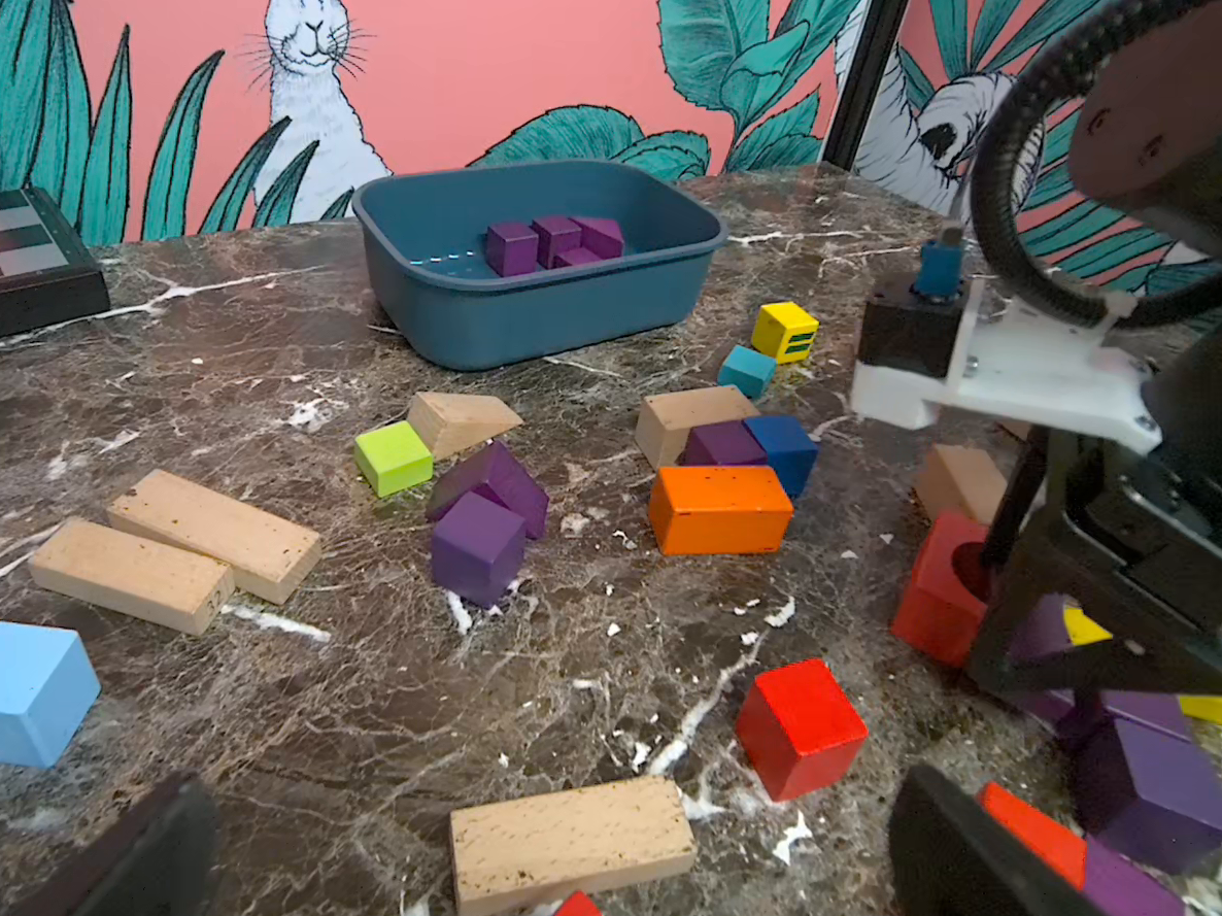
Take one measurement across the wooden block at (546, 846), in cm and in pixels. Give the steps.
True size: about 7.3 cm
Opposite edges: (455, 867), (684, 815)
Apparent size = sqrt((684 - 455)^2 + (867 - 815)^2) = 235 px
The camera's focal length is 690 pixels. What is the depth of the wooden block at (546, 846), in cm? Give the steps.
Distance = focal length * true size / apparent size = 690 * 7.3 / 235 = 21.4 cm
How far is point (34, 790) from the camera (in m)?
0.221
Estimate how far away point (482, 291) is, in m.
0.395
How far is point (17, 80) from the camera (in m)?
0.467
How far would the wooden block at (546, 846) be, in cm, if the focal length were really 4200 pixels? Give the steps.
Distance = focal length * true size / apparent size = 4200 * 7.3 / 235 = 130.5 cm
